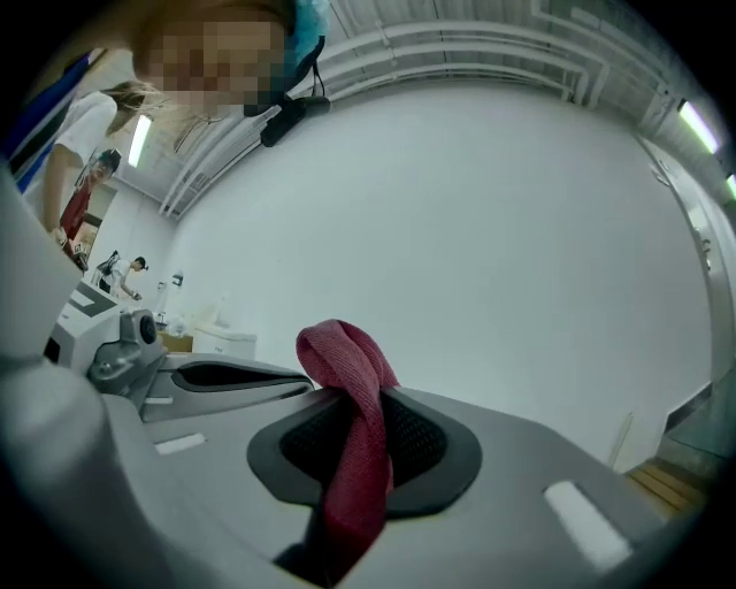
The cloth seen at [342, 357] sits 3.9 inches from the camera.
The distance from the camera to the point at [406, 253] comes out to 20.6 inches.
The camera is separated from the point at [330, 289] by 23.3 inches.
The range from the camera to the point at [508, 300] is 15.5 inches.
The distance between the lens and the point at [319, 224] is 27.0 inches.
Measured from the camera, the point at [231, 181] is 53.2 inches away.
